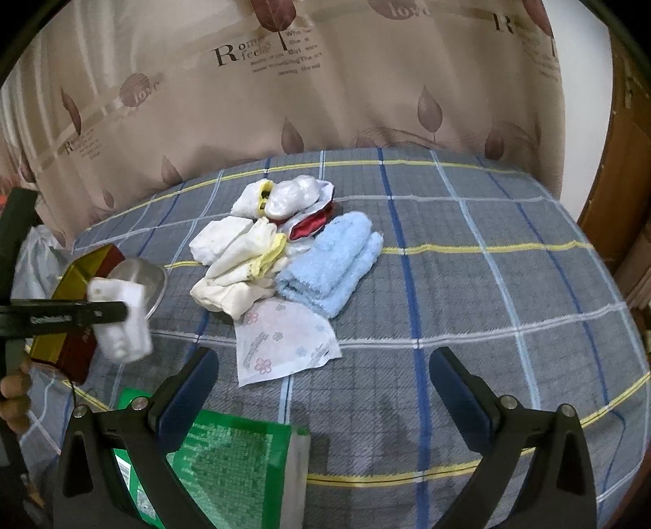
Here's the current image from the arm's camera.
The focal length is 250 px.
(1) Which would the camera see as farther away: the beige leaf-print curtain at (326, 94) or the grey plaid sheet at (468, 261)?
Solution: beige leaf-print curtain
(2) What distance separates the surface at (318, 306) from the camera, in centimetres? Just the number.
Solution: 21.5
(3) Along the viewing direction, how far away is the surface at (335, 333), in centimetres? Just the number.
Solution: 21.0
